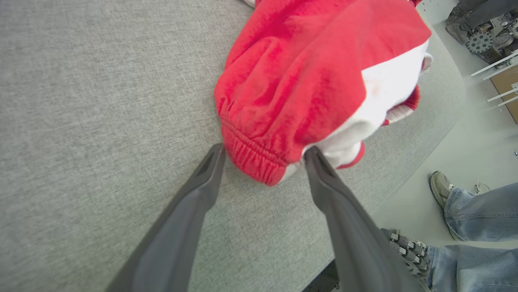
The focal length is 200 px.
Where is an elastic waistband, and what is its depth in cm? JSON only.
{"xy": [251, 158], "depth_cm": 10.3}
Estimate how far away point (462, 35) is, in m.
1.942
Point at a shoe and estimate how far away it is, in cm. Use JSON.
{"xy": [439, 187], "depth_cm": 76.1}
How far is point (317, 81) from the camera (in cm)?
9.0
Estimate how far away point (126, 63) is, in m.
0.118
